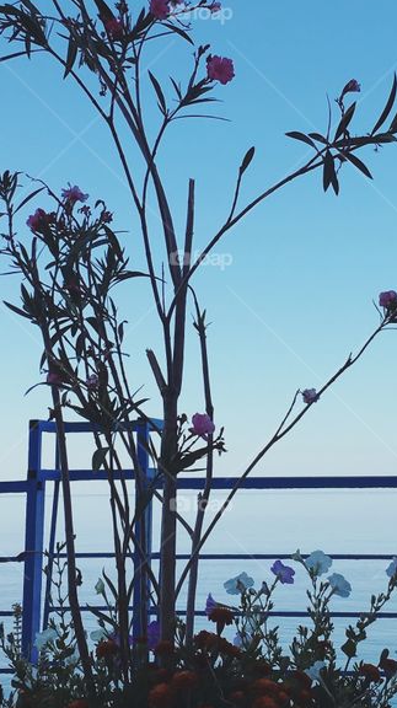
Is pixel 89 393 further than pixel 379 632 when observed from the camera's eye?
No

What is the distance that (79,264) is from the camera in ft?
9.01

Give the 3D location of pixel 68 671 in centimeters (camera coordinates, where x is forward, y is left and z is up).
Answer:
(273, 27, -67)

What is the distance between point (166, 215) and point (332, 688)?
3.51ft

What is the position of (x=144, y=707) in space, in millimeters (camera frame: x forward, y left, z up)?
(2342, 95, -636)

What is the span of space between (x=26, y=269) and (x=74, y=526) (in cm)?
62

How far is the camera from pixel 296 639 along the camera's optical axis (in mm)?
2841

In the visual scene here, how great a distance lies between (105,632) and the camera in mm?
2906

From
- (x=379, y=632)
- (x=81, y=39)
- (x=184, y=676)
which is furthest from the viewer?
(x=379, y=632)

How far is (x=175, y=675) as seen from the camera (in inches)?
91.7

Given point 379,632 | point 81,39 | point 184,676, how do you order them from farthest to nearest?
point 379,632 > point 81,39 > point 184,676

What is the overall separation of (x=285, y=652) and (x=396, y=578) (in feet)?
1.05

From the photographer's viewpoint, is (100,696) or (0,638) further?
(0,638)

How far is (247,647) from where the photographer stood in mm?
2748

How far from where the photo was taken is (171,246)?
2758 millimetres

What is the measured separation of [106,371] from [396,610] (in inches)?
51.4

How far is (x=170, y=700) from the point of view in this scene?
2247 mm

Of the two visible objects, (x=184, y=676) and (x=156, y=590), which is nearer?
(x=184, y=676)

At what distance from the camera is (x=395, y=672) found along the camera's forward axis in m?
2.72

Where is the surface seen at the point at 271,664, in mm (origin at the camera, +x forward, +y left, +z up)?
(2779, -162, -671)

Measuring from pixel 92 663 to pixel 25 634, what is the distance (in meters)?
1.35

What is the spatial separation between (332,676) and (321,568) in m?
0.23

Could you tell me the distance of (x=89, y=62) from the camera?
8.91ft
